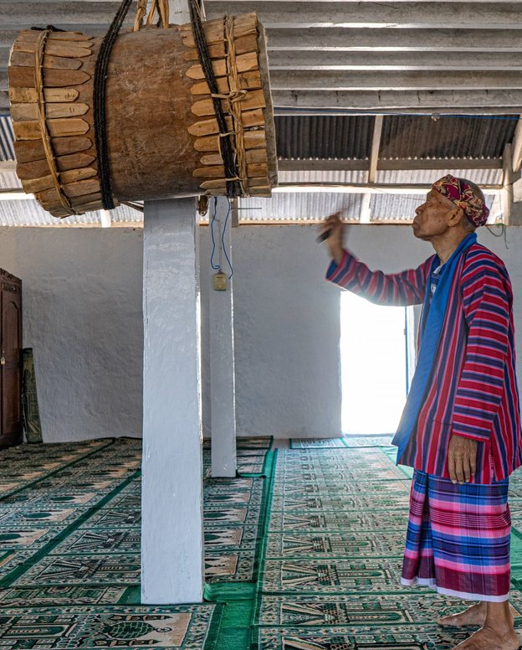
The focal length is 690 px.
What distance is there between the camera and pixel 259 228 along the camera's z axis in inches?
333

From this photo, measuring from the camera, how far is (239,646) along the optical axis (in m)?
2.24

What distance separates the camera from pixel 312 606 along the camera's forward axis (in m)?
2.61

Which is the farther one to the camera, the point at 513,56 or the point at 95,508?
the point at 513,56

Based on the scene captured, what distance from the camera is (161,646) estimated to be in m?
2.25

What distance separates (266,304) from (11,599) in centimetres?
592

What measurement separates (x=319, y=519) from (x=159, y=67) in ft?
9.36

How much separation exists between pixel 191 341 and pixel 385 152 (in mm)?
6666

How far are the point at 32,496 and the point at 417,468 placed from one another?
3618 millimetres

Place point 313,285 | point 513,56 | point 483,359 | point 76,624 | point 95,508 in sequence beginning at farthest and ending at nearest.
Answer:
point 313,285 → point 513,56 → point 95,508 → point 76,624 → point 483,359

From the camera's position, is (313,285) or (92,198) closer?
(92,198)

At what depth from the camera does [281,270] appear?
8472 mm

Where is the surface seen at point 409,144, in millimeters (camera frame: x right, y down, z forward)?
(1864, -2263, 8617)

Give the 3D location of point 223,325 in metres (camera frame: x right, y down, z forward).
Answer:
(-0.30, 0.00, 5.52)

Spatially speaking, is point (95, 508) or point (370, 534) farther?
point (95, 508)

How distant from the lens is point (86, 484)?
5.47 metres

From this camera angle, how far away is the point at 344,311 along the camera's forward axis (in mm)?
11386

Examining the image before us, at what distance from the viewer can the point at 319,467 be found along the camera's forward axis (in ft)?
20.0

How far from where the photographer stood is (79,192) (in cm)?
221

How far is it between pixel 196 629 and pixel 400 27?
4.38 metres

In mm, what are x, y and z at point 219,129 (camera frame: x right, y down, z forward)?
(-128, -606, 2136)

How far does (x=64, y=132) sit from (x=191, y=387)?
1067 millimetres

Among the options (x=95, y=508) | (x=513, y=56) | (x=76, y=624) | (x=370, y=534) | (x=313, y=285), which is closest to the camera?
(x=76, y=624)
